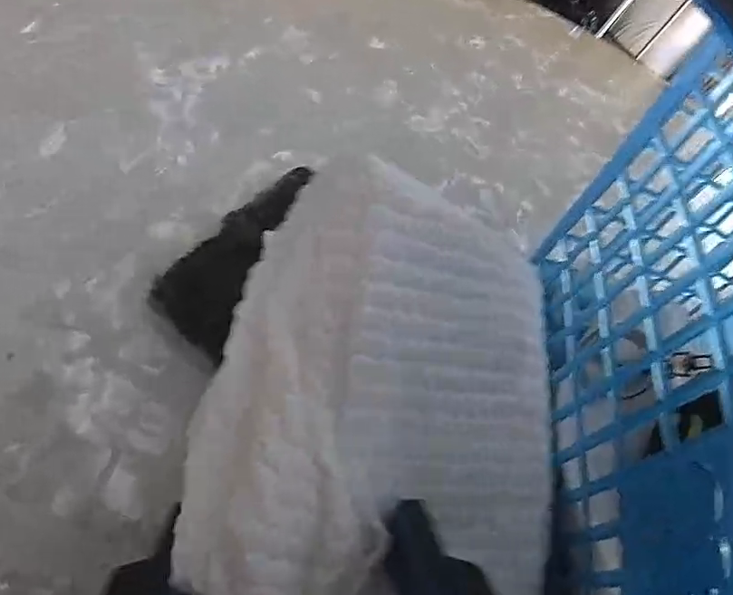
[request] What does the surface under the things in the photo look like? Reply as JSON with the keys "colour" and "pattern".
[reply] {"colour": "pale grey", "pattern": "marbled with whitish patches"}
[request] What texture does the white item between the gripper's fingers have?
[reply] It has a ribbed texture, with raised ridges running across it.
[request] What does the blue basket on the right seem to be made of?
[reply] It seems to be made of plastic.
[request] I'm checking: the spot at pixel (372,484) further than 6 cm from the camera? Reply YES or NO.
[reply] YES.
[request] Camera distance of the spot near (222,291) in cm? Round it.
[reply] 12 cm.
